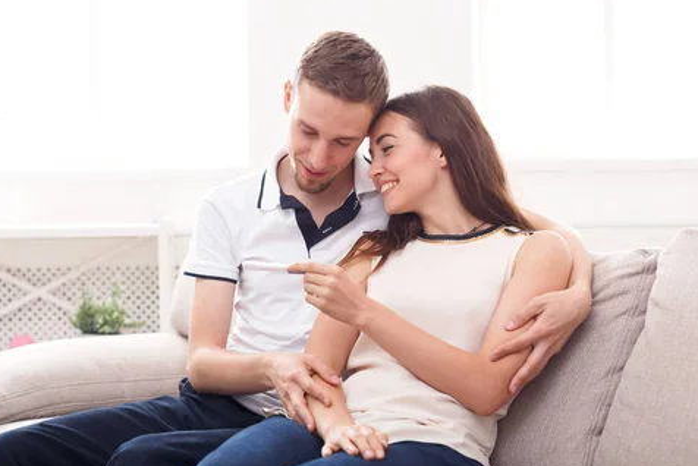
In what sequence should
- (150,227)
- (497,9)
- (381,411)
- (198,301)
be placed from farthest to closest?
1. (497,9)
2. (150,227)
3. (198,301)
4. (381,411)

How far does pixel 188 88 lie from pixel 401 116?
80.7 inches

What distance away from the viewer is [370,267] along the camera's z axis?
6.19 ft

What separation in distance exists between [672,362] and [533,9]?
2450 millimetres

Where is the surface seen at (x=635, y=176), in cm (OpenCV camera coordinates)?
(99, -20, 374)

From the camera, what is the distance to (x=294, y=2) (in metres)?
3.58

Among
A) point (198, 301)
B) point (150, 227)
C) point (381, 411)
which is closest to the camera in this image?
point (381, 411)

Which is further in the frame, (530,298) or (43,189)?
(43,189)

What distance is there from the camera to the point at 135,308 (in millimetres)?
3559

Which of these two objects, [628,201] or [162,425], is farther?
[628,201]

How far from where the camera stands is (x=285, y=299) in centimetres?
201

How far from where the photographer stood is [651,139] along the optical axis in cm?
390

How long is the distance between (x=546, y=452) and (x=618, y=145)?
234cm

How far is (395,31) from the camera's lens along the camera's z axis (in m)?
3.60

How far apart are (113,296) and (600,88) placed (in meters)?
1.88

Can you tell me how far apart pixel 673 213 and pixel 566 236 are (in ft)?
6.41

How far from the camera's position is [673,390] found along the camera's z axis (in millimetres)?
1658

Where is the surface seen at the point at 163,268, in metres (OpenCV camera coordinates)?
(-0.56, 0.11, 3.25)

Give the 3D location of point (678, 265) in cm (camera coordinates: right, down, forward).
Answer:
(54, 5, 178)

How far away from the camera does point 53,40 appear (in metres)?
3.81

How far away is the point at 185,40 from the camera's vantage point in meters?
3.82

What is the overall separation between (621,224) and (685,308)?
6.31 feet
